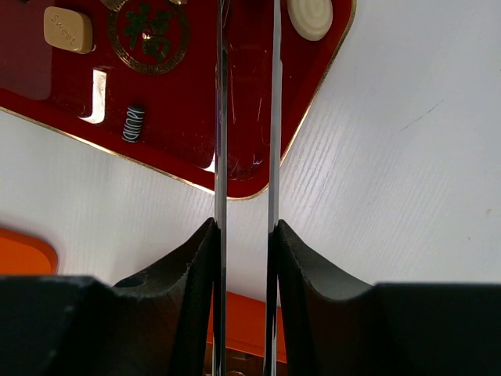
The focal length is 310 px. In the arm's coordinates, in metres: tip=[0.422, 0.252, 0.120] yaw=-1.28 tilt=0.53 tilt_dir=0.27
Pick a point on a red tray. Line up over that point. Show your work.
Red tray: pixel (75, 94)
Going straight down, the gripper lands at: (246, 168)
Gap right in the picture ≈ -0.123 m
Gap up in the picture ≈ 0.057 m
Picture right, in the arm's axes = (cos(yaw), sin(yaw)) = (cos(-1.28), sin(-1.28)) = (0.287, -0.958)
Picture up, in the arm's axes = (-sin(yaw), cos(yaw)) = (0.958, 0.287)
Move = gap right * picture right + gap up * picture up = -0.123 * (0.287, -0.958) + 0.057 * (0.958, 0.287) = (0.019, 0.134) m
Goal = tip + move = (0.422, 0.252) + (0.019, 0.134) = (0.441, 0.386) m
Distance to move = sqrt(0.019^2 + 0.134^2) = 0.135 m
Already lined up (within 0.02 m)? 0.135 >= 0.02, so no
